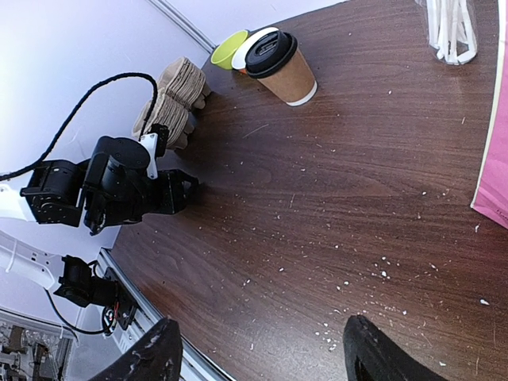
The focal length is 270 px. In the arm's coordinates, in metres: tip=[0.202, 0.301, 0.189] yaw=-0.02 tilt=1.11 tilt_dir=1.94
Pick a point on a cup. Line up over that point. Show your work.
Cup: pixel (275, 61)
Going straight down, the gripper lands at: (376, 328)
Error right in the picture ≈ -0.030 m
Error up in the picture ≈ 0.322 m
Picture right, in the arm's axes = (cos(yaw), sin(yaw)) = (cos(-0.02), sin(-0.02)) = (1.000, -0.020)
Picture up, in the arm's axes = (-sin(yaw), cos(yaw)) = (0.020, 1.000)
Move = error right × picture right + error up × picture up = -0.030 × (1.000, -0.020) + 0.322 × (0.020, 1.000) = (-0.024, 0.323) m
New position = tip + move = (0.202, 0.301) + (-0.024, 0.323) = (0.178, 0.624) m
Distance to move = √((-0.024)² + 0.323²) = 0.324 m
Lined up to begin with (within 0.02 m)? 0.324 ≥ 0.02, so no
